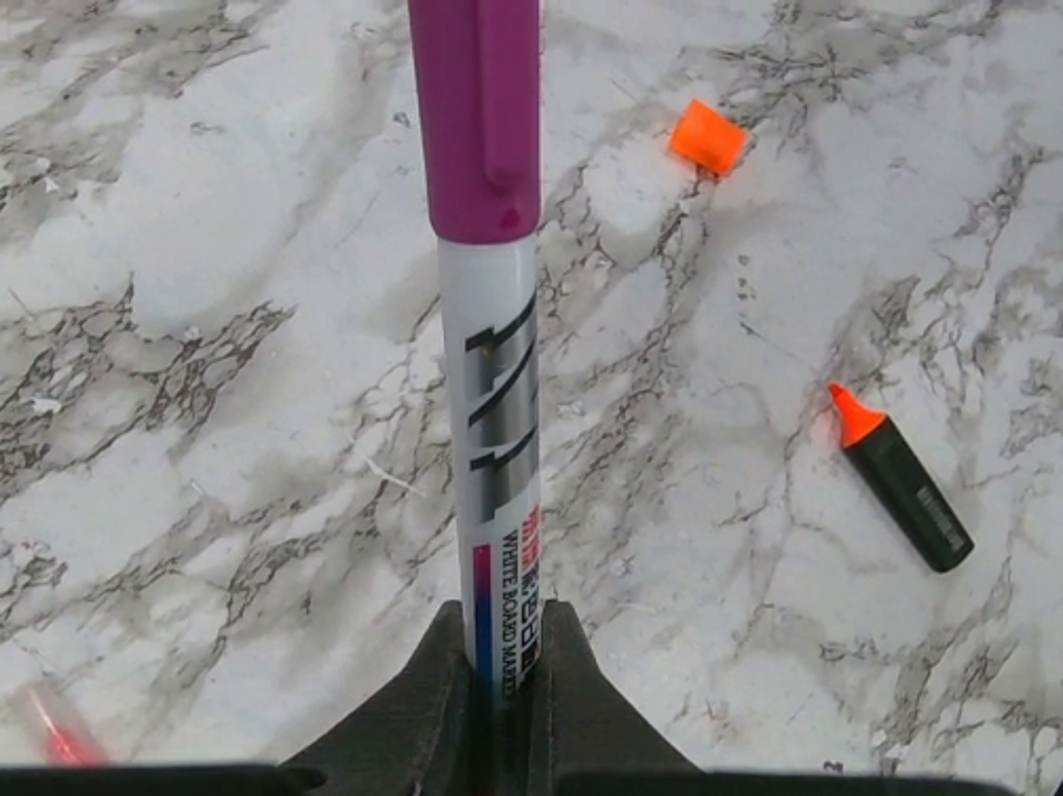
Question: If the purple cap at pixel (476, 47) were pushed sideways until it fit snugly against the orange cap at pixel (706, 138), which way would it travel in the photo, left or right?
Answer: right

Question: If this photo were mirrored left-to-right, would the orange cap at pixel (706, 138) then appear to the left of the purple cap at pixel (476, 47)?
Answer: yes

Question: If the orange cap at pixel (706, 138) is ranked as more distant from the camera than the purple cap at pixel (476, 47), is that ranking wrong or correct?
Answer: correct

